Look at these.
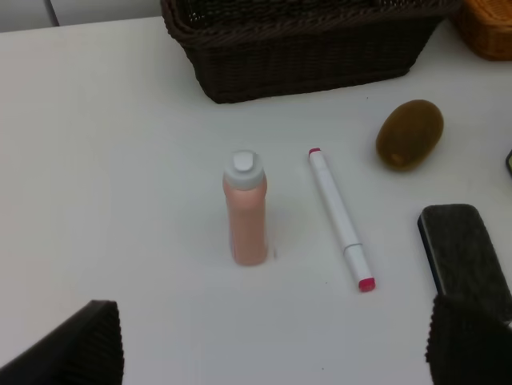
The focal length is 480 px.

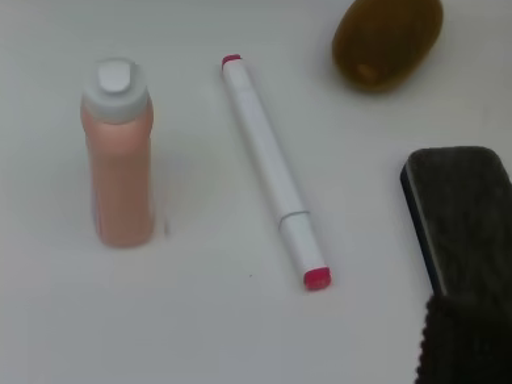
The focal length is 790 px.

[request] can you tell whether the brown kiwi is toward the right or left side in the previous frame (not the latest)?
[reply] right
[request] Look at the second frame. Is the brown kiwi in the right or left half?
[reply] right
